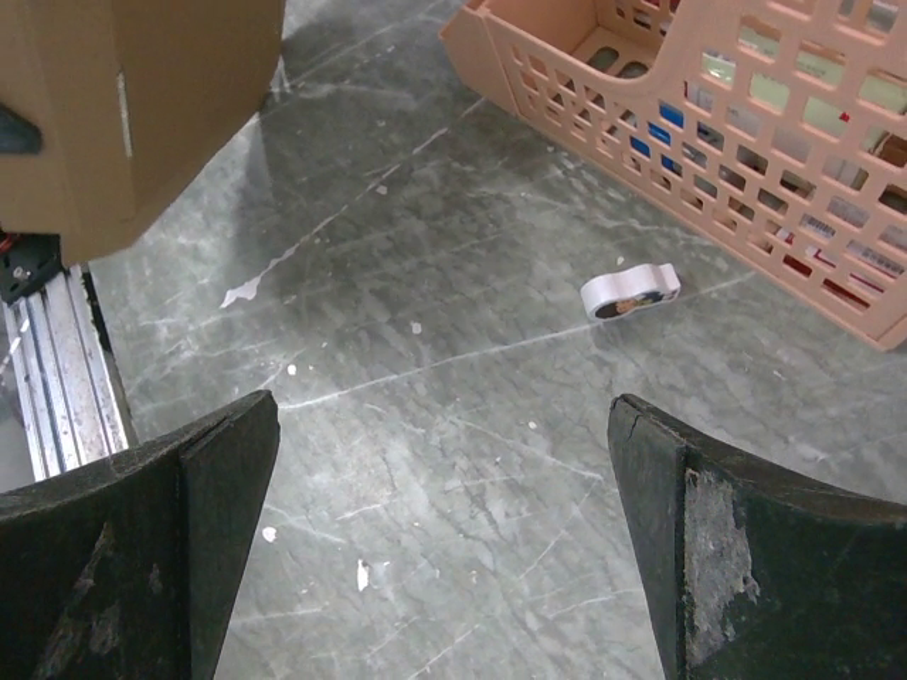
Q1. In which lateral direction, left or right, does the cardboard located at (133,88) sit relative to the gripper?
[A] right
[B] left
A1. B

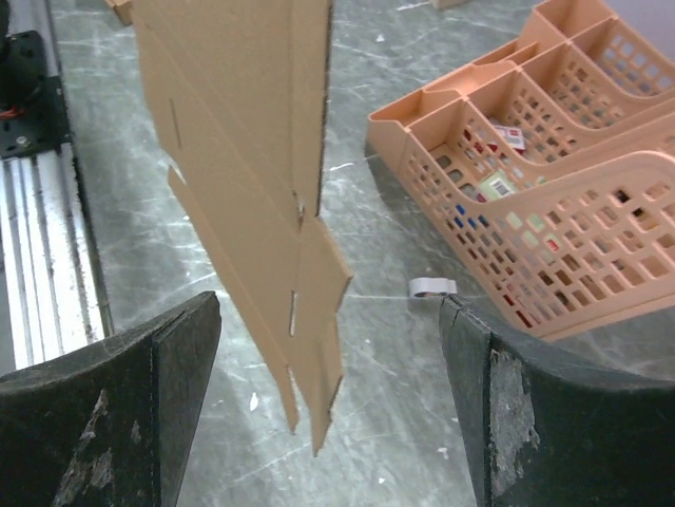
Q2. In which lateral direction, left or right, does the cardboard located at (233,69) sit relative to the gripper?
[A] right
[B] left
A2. B

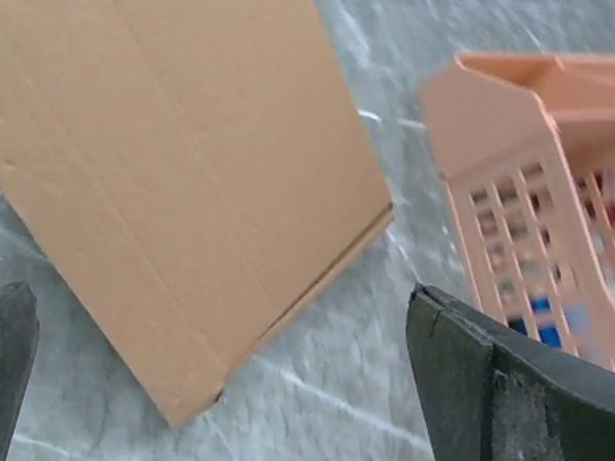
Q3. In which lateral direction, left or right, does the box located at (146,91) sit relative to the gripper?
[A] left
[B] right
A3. A

